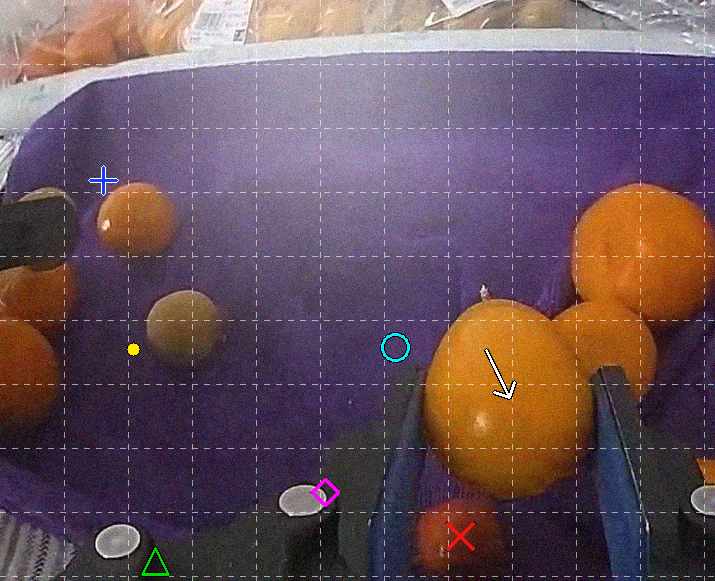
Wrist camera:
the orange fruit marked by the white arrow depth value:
10.3 cm
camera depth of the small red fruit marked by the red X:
12.5 cm
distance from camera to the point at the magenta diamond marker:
8.6 cm
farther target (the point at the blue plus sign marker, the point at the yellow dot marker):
the point at the blue plus sign marker
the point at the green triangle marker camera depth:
7.6 cm
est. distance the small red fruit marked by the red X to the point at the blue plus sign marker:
24.7 cm
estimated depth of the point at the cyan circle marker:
18.5 cm
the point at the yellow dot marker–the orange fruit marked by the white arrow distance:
15.6 cm
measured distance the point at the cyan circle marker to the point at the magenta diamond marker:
10.1 cm
